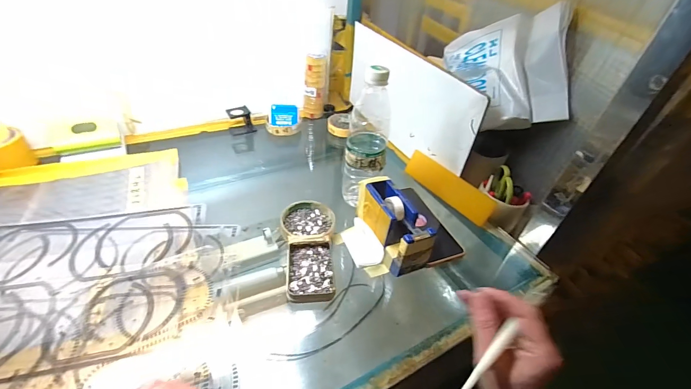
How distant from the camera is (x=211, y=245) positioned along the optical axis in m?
0.440

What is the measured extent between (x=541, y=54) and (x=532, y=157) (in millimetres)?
174

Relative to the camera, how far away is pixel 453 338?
0.381 metres

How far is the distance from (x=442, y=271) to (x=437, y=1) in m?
0.613

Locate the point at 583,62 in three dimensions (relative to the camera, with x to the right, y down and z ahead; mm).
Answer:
(350, -194, 461)

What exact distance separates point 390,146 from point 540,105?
30.1cm

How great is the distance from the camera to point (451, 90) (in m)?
0.533

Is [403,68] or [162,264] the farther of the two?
[403,68]

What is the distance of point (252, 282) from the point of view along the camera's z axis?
21.48 inches

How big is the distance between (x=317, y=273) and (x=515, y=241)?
342 millimetres

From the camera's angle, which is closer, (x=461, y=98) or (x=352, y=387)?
(x=352, y=387)

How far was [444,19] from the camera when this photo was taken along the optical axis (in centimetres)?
71.6

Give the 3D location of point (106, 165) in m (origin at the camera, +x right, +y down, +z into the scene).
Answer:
(-0.419, -0.051, 0.552)

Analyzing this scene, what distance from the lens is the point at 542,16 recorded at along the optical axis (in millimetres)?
493

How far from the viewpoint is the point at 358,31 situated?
2.462 ft

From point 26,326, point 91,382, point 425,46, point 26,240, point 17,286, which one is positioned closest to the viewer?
point 91,382

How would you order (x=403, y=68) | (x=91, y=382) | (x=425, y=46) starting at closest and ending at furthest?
(x=91, y=382) → (x=403, y=68) → (x=425, y=46)

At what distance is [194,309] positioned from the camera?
36.1cm

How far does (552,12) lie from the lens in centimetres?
47.2

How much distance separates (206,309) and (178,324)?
31 millimetres

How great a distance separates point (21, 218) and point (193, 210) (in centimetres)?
23.5

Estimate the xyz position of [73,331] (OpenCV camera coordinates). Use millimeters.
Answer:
(-289, 146, 334)

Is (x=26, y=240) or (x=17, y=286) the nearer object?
(x=17, y=286)
